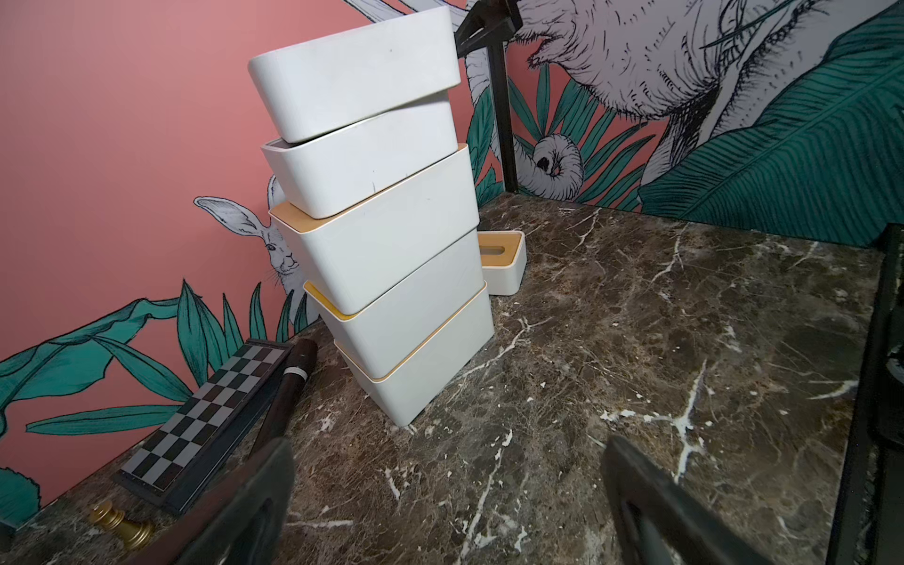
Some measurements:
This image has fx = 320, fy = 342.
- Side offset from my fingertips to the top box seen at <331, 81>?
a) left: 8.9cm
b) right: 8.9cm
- a)
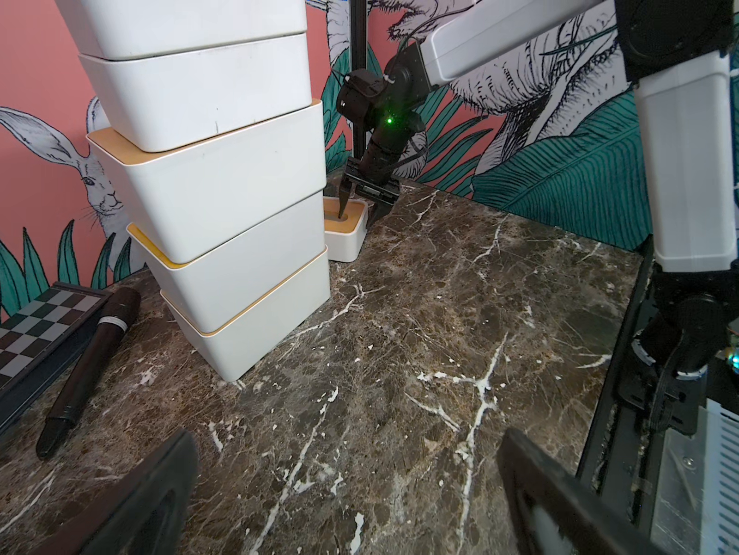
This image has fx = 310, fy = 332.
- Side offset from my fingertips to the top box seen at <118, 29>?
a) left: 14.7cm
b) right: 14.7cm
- a)
